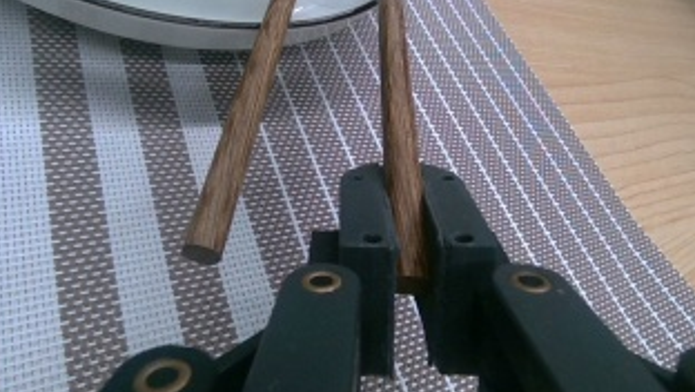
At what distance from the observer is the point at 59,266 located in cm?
10.6

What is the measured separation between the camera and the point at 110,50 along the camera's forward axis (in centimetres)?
14.0

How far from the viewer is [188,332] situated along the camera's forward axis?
109mm

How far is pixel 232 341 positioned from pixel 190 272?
0.063 feet

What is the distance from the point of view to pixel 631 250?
183 millimetres

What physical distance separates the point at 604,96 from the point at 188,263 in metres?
0.217

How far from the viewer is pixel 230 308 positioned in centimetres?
11.6

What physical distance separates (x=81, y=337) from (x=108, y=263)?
0.017 m

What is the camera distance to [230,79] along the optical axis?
15.2 centimetres

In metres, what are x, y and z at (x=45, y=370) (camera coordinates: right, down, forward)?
(-0.059, 0.034, 0.096)

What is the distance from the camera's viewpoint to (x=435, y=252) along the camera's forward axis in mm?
79

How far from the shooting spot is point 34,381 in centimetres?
9.4

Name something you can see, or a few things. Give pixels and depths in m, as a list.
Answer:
- striped placemat [21, 201]: 0.110 m

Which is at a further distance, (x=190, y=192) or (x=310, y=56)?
(x=310, y=56)

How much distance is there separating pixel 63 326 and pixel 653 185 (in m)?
0.228

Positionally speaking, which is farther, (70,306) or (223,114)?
(223,114)

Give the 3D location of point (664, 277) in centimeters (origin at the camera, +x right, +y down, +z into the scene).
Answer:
(12.0, 3.1, 18.2)

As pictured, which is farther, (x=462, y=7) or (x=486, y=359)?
(x=462, y=7)
